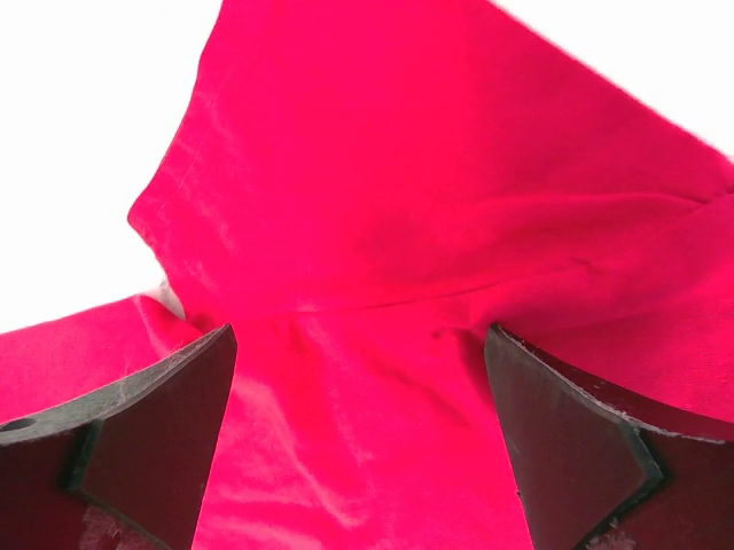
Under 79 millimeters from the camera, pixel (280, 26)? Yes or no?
no

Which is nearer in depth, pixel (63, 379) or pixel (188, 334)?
pixel (188, 334)

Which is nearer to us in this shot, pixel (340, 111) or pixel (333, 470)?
pixel (340, 111)

